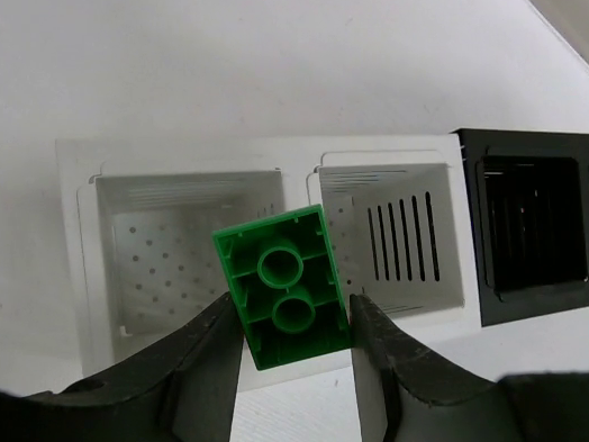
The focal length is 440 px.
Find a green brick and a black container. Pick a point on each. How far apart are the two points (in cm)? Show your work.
Green brick: at (278, 259), depth ≈ 13.8 cm
Black container: at (570, 208), depth ≈ 27.2 cm
Gap across the image ≈ 17.4 cm
Depth gap = 27.2 − 13.8 = 13.4 cm
Distance = √(gap across the image² + depth gap²) = √(17.4² + 13.4²) = 22.0 cm
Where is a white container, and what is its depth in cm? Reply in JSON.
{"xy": [137, 221], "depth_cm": 26.7}
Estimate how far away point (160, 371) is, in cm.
8.3
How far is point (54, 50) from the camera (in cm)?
27.5
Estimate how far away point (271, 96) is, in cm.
33.0
